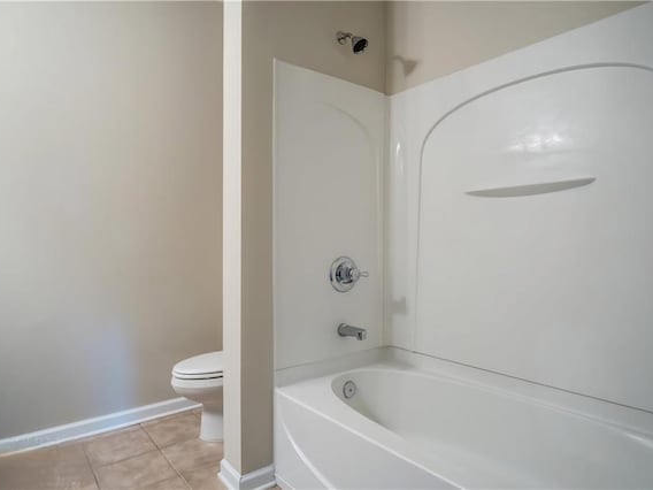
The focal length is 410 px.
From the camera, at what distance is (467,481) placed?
3.35 ft

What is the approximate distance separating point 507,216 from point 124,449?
7.05ft

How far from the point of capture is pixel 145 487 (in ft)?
5.69

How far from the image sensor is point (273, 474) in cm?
174

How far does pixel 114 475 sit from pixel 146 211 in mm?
1374

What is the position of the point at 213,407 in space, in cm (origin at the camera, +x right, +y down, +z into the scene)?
(-61, 87, 219)

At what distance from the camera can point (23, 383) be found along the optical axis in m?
2.08

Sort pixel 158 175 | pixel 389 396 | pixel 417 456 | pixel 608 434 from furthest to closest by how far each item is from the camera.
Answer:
pixel 158 175
pixel 389 396
pixel 608 434
pixel 417 456

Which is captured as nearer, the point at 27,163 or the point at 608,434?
the point at 608,434

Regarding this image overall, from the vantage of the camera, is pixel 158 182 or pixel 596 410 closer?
pixel 596 410

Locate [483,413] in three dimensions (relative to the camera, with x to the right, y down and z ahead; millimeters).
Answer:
(657, 705, 1696)

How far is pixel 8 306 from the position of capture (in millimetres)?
2040

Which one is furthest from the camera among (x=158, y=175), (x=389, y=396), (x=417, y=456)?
(x=158, y=175)

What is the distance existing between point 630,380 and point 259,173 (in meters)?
1.56

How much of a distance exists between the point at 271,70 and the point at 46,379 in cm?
193

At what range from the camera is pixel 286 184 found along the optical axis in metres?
1.81

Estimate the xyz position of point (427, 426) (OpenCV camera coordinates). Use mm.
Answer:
(455, 819, 1836)

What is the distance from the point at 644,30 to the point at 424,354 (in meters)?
1.53

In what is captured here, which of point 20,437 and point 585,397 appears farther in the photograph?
point 20,437

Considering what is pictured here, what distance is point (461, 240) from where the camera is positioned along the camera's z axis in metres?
1.85

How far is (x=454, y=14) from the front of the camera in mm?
1905

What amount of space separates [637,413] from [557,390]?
25cm

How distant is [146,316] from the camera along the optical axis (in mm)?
2449
